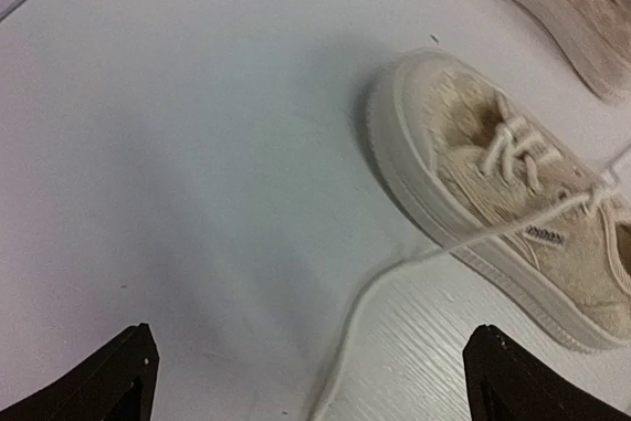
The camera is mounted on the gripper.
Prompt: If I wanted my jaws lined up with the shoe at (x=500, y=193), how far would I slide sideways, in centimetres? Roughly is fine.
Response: Right: 10 centimetres

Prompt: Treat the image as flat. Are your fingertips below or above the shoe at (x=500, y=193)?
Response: Below

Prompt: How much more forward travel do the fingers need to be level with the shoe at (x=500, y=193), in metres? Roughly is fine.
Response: 0.10 metres

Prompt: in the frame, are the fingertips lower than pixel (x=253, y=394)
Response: No

